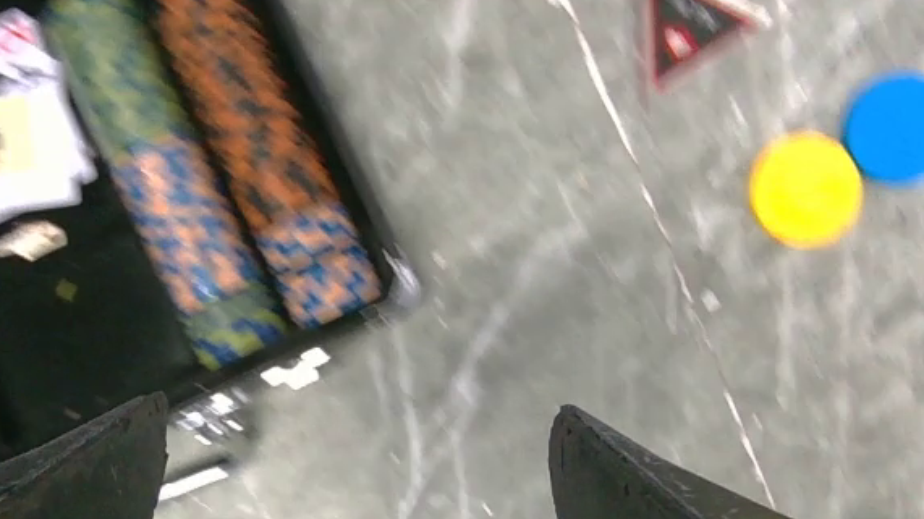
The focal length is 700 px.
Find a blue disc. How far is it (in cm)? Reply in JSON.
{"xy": [903, 117], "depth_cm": 31.5}
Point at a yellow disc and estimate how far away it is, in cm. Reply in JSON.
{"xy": [803, 181], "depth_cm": 31.7}
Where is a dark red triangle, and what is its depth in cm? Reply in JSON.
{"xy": [698, 16], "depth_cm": 32.0}
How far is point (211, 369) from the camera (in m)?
0.287
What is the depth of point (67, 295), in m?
0.320
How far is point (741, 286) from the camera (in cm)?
32.4
